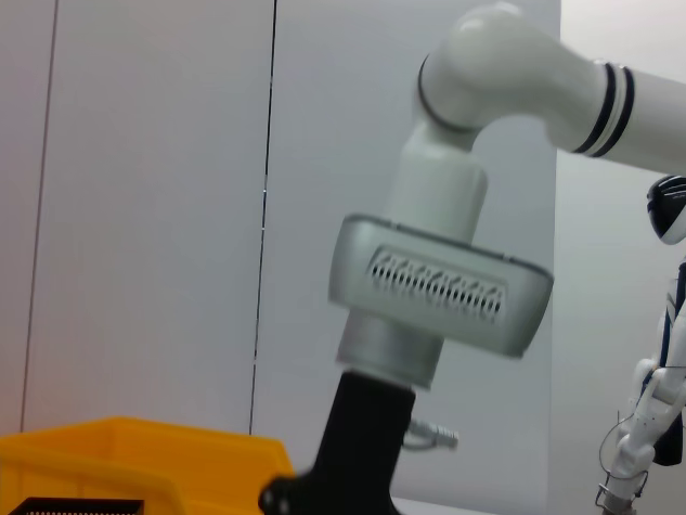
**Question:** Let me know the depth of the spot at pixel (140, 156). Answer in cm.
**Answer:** 70cm

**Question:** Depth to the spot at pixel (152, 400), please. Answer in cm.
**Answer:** 73cm

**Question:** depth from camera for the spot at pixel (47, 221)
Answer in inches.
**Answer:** 23in

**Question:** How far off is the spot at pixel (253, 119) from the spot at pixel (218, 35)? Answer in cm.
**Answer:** 13cm

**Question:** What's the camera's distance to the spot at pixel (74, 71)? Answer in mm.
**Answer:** 611mm

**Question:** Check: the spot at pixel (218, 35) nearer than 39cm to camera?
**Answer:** No

